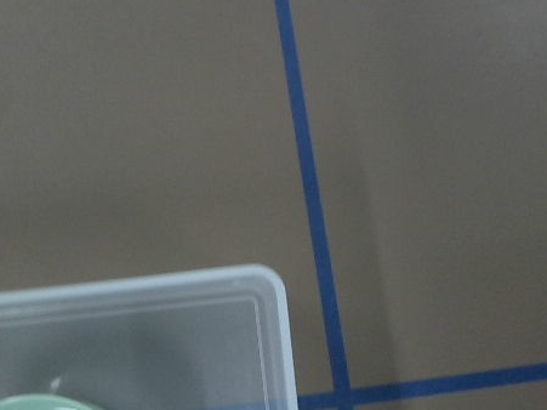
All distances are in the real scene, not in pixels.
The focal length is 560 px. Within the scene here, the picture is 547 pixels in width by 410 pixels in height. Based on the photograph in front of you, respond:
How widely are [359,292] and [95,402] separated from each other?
156 mm

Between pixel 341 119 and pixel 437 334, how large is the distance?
0.129m

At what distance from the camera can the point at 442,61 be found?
1.042 ft

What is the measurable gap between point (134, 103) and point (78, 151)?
0.041 meters

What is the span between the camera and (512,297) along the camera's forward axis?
1.020 ft

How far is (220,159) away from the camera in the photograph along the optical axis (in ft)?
1.043

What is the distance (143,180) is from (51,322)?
0.305 ft

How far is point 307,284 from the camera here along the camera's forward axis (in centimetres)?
31.3

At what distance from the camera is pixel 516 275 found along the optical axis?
311 millimetres

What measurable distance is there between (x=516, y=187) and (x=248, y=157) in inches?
5.92

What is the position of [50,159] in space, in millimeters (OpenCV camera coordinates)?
(-127, -26, 320)

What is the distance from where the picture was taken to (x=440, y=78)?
31.7 centimetres

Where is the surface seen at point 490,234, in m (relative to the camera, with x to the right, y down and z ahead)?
(0.120, 0.016, 0.313)

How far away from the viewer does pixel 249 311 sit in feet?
1.026

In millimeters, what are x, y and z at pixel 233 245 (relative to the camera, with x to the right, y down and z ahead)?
(-22, 23, 315)

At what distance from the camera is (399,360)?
0.311 metres

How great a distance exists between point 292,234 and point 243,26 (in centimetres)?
12.3

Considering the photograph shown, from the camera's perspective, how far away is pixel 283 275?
12.35 inches
